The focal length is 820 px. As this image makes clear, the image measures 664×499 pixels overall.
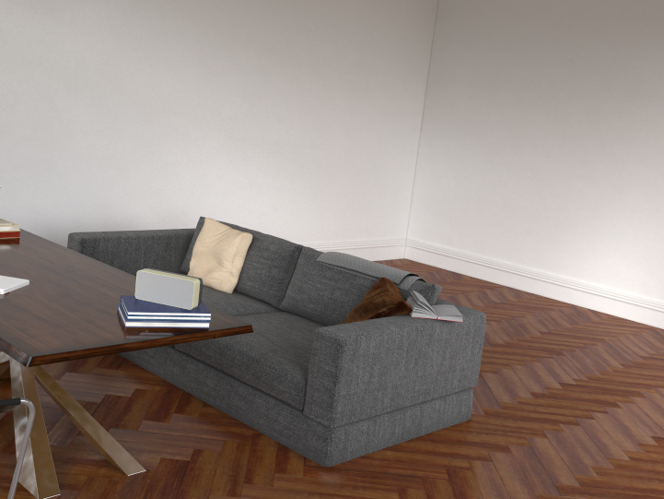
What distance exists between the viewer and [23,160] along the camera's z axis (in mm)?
6204

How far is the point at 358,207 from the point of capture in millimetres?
9108

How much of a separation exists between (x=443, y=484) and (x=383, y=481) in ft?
0.96

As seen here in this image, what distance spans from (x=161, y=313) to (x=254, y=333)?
4.47 ft

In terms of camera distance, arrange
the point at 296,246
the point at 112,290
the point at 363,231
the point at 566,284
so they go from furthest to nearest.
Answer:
the point at 363,231, the point at 566,284, the point at 296,246, the point at 112,290

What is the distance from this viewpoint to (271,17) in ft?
25.1

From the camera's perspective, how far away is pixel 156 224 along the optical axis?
7204 mm

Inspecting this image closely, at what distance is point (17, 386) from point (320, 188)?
204 inches

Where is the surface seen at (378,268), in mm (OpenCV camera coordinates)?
(275, 115, 4897)

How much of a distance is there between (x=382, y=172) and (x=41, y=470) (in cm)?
638

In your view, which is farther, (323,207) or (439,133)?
(439,133)

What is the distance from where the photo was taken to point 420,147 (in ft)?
31.6

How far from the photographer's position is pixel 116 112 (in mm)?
6695

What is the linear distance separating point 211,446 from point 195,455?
0.41 feet

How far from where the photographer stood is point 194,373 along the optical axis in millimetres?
4633

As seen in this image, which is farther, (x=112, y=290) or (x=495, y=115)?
(x=495, y=115)

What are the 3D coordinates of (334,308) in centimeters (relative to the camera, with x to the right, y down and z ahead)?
(2, 36, 499)

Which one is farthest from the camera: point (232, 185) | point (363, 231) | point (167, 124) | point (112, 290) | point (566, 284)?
point (363, 231)

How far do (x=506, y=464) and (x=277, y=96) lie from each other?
15.5ft

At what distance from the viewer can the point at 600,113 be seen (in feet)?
26.6

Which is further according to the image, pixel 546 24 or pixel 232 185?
pixel 546 24

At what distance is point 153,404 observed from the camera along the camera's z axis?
4.45m

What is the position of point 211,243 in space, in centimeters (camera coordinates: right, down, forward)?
(-84, -4, 567)
